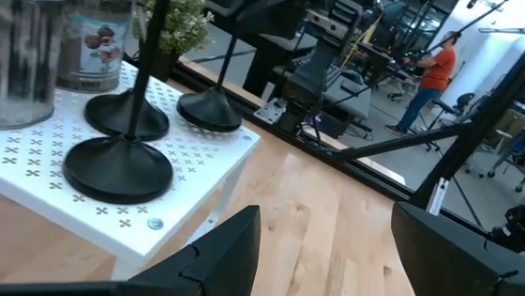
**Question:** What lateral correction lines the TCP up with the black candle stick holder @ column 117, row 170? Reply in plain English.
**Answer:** About 126 millimeters to the left, I think.

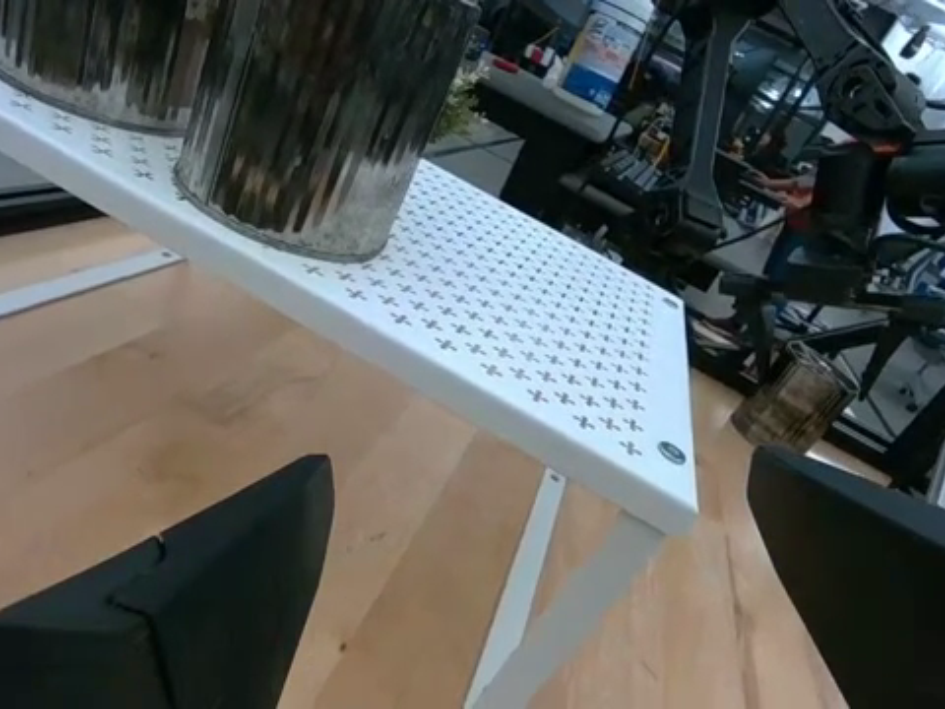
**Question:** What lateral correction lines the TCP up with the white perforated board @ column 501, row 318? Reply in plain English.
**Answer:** About 2 millimeters to the left, I think.

